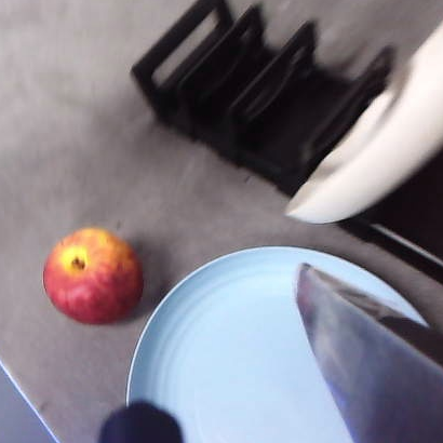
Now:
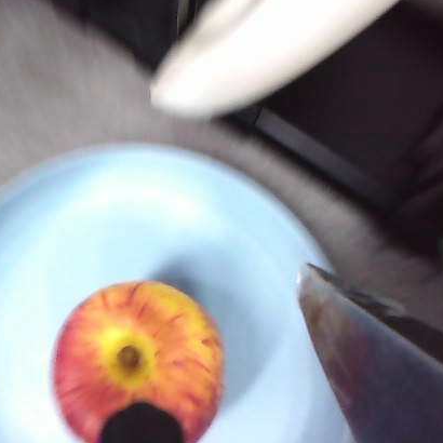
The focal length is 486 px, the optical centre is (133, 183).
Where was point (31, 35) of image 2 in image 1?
[202, 174]
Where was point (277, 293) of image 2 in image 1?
hidden
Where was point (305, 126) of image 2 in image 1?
[411, 234]
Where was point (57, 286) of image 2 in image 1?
[223, 349]
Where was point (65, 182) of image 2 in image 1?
[227, 273]
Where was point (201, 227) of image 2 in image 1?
hidden
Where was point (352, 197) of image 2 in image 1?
out of view
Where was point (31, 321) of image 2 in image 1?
[206, 373]
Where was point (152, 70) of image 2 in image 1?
[291, 197]
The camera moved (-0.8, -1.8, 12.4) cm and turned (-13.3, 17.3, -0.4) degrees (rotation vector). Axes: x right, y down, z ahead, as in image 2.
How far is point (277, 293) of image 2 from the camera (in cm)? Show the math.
In image 1: hidden, so can't triangulate
Depth by eye ≈ 23.6 cm
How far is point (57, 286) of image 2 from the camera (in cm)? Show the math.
In image 1: (223, 349)
Lens distortion: small
With the camera's turn undone = (223, 349) rotated by (13.3, -17.3, 0.4) degrees = (73, 229)
Shift in y = 229 - 286 = -57 px
Pixels from centre = 229 - 183 = 46 px
Depth = (focal length × move down - pixels from centre × move ahead) / shift = (486 × (-1.8) - 46 × 12.4) / (-57) = (-874.8 - 570.4) / (-57) = -1445.2 / (-57) = 25.4 cm
